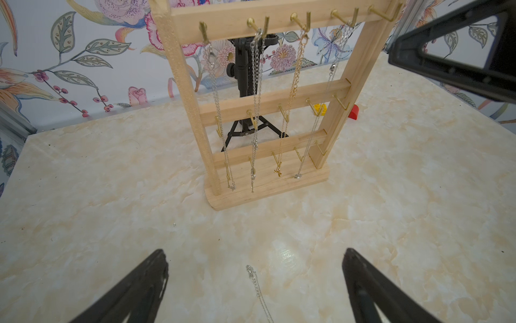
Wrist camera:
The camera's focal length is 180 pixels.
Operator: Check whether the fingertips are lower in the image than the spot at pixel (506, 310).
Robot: No.
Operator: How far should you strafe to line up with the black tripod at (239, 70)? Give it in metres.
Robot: Measured sideways from the fingers, the position of the black tripod at (239, 70) is 0.026 m left.
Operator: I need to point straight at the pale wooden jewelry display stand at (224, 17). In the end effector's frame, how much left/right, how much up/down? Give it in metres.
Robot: The in-plane displacement from the gripper axis to the pale wooden jewelry display stand at (224, 17) amounts to 0.025 m left and 0.116 m up.
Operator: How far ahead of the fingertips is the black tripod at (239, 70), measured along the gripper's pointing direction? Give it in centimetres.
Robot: Depth-wise, along the approach, the black tripod at (239, 70) lies in front of the fingers by 26.1 cm.
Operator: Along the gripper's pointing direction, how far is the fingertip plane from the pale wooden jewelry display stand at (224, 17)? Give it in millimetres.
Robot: Along where the gripper points, the separation between its tips and the pale wooden jewelry display stand at (224, 17) is 115 mm.
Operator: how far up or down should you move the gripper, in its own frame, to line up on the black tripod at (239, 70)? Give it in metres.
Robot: The TCP, moving up or down in the end effector's frame to center on the black tripod at (239, 70), needs to go 0.073 m up.
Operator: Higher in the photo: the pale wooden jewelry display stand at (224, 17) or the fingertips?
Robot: The pale wooden jewelry display stand at (224, 17) is higher in the photo.
